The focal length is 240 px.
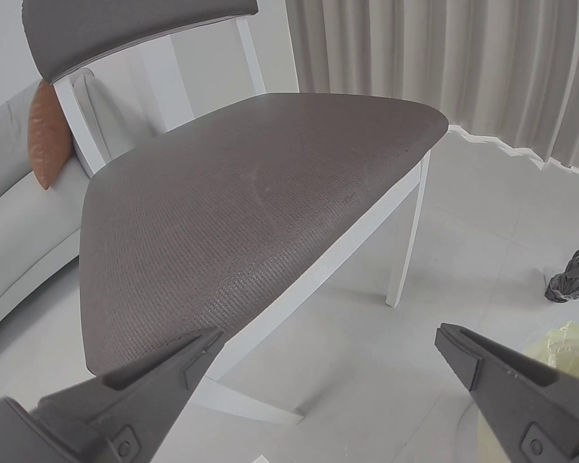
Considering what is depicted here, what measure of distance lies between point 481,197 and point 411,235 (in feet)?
2.08

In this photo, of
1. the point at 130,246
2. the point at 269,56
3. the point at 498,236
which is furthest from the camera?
the point at 269,56

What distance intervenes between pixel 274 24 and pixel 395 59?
1006 mm

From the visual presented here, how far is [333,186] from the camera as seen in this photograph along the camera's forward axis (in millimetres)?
154

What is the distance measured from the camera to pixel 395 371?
42.2 cm

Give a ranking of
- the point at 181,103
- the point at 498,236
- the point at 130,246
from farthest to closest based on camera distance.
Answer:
the point at 181,103, the point at 498,236, the point at 130,246

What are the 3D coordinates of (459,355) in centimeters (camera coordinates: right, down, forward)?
(6.2, 4.8, 6.9)

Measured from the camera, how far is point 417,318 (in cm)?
48.8

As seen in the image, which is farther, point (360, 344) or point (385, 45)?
point (385, 45)

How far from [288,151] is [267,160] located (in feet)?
0.07

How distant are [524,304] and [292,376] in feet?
1.96

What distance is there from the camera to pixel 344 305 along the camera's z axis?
0.56 meters

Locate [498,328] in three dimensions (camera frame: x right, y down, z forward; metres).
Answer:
(0.478, 0.241, 0.402)

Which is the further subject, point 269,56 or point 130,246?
point 269,56

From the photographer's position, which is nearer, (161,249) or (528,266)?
(161,249)

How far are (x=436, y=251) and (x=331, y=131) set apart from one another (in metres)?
0.57

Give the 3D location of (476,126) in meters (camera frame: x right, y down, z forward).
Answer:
(1.010, -0.567, 0.958)

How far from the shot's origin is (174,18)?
277 millimetres

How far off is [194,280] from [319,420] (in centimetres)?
45.2

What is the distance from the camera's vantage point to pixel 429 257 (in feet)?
1.95

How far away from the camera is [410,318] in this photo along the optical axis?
1.616ft

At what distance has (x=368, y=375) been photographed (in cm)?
43.1

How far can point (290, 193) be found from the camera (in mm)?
156
